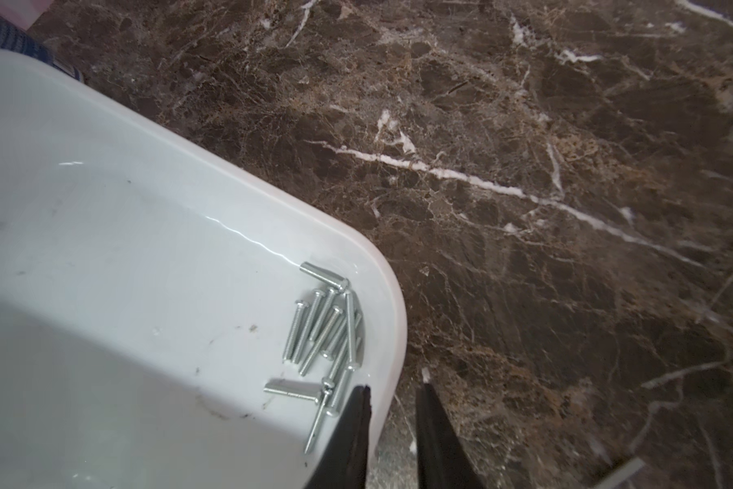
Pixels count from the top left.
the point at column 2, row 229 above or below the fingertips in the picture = above
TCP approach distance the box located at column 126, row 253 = 10.2 cm
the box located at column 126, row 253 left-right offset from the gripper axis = 18.1 cm to the left
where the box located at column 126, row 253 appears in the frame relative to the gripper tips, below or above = above
